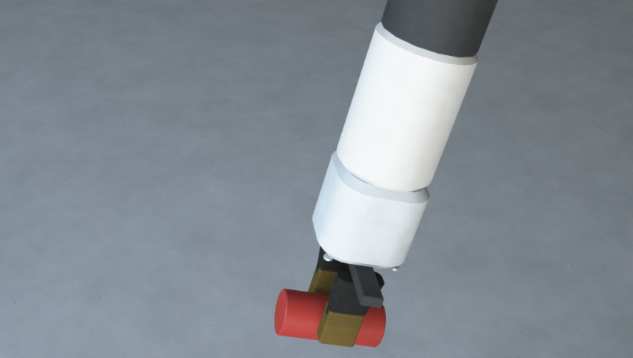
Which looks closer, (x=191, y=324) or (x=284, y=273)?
(x=191, y=324)

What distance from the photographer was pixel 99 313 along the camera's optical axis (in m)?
0.779

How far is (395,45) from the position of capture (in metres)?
0.368

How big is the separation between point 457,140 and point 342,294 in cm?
69.6

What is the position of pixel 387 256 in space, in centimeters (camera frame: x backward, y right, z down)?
(-41.4, 3.6, 3.9)

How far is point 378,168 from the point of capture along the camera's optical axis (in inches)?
15.35

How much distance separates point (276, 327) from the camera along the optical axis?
0.456m

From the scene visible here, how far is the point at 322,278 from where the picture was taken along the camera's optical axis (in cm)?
46.3

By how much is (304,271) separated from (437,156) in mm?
465

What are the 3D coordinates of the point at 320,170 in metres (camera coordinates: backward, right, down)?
(-1.009, 0.005, -0.011)

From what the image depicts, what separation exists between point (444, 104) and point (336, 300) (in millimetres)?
120

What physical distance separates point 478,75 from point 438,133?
901 millimetres

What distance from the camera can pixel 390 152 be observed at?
0.385 meters

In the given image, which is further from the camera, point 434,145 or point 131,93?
point 131,93

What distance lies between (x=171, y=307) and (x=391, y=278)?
0.225 m

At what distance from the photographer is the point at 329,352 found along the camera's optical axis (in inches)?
29.48

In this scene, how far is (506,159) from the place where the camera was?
1.048 meters

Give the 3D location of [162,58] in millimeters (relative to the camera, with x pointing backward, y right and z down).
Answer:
(-1260, -239, -187)

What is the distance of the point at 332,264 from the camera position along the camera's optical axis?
0.462 meters

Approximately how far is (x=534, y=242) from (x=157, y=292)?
413 mm

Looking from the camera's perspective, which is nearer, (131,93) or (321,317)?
(321,317)

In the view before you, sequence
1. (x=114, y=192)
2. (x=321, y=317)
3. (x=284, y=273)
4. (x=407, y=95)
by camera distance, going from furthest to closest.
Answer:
(x=114, y=192), (x=284, y=273), (x=321, y=317), (x=407, y=95)

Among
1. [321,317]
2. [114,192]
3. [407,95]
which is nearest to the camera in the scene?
[407,95]
